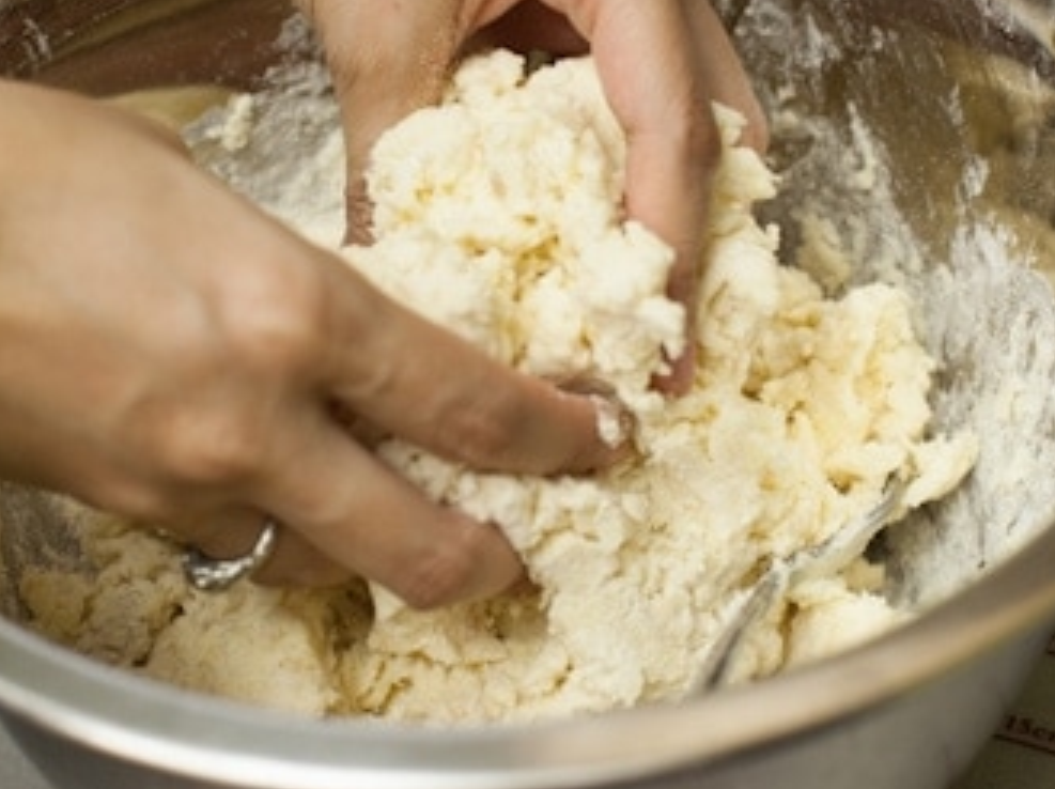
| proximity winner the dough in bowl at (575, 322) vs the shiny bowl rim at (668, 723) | The shiny bowl rim |
